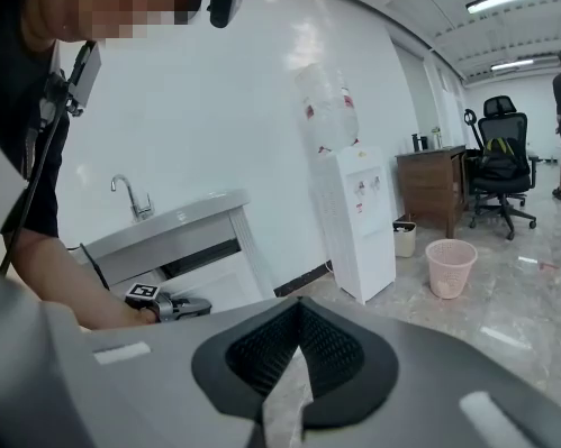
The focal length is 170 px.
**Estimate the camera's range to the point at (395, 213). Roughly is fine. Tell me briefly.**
Approximately 59 in.

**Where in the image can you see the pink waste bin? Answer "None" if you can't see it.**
(451, 266)

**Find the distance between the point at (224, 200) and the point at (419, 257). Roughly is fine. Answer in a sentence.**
The distance is about 53 in.

